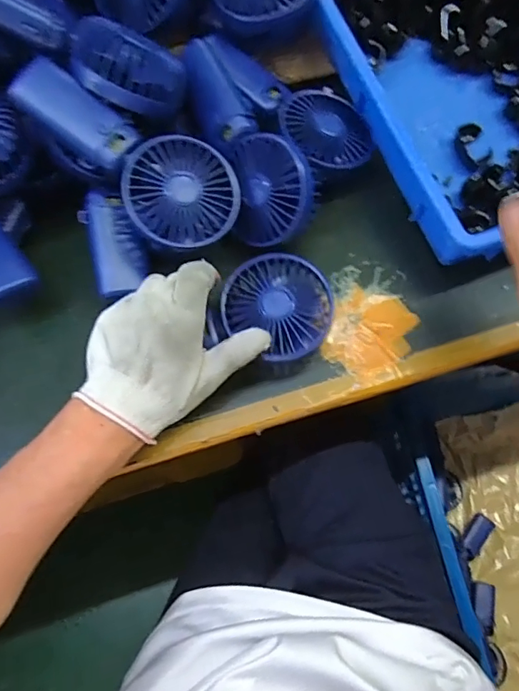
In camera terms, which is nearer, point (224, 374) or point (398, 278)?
point (224, 374)

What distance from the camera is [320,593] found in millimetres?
436

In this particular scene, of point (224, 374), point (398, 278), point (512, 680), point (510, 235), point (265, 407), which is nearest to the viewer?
point (510, 235)

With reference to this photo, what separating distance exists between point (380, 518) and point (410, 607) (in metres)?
0.083

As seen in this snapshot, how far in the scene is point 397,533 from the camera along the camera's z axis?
0.484 metres

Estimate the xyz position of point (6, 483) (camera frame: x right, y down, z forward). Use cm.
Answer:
(-15.9, 8.7, 31.2)

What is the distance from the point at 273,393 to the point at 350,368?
6.8 cm

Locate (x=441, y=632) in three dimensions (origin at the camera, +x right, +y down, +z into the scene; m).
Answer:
(0.162, 0.256, 0.428)

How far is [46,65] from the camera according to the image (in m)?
0.379

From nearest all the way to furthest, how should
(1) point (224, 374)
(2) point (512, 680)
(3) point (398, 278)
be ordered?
(1) point (224, 374)
(3) point (398, 278)
(2) point (512, 680)

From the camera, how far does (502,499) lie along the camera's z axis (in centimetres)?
101.9

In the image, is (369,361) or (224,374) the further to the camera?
(369,361)

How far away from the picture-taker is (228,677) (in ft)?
1.262

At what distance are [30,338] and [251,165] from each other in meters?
0.245

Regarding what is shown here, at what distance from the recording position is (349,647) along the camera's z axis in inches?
15.74

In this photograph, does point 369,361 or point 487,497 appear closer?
point 369,361

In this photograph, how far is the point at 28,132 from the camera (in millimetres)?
402

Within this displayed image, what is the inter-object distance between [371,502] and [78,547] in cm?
62.6

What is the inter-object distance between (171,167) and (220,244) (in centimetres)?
8.7

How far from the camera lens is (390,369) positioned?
1.335ft

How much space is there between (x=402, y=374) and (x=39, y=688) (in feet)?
3.456

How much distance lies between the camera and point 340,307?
0.426 m

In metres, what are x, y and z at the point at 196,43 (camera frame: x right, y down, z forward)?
(-0.052, -0.253, 0.421)
